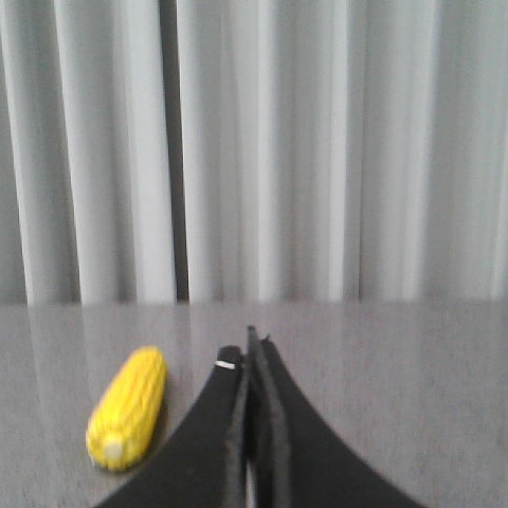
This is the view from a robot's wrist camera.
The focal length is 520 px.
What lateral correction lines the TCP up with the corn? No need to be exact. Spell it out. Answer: Left ten centimetres
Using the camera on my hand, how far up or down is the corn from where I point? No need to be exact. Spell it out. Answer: Down twenty centimetres
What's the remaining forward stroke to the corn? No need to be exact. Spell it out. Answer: Twenty-three centimetres
